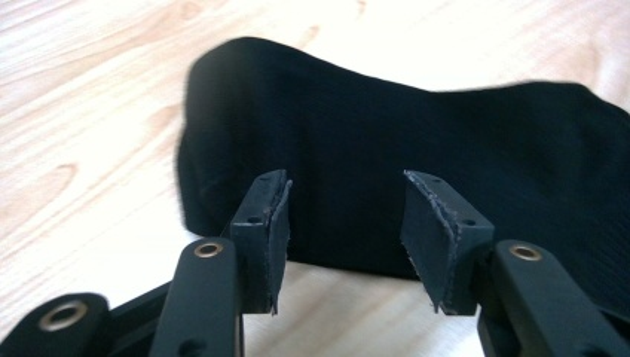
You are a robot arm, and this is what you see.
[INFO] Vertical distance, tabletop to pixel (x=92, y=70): 0.000 meters
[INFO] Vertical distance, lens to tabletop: 0.119 meters
